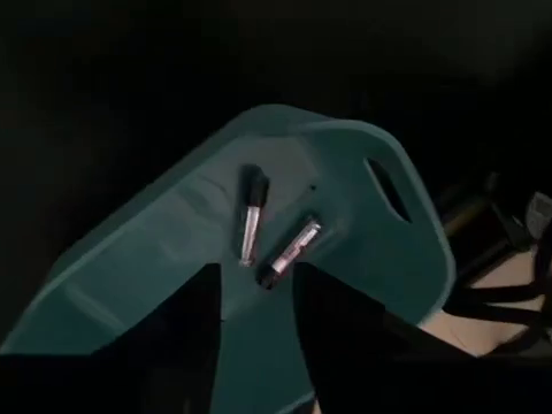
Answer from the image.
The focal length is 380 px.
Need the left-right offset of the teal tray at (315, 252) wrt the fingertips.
Lining my fingers up with the teal tray at (315, 252) takes a sideways move of 3.2 centimeters to the right.
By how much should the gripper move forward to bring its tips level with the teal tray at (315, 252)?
The teal tray at (315, 252) lies ahead of the gripper tips, along the gripper axis, by 5.9 centimeters.
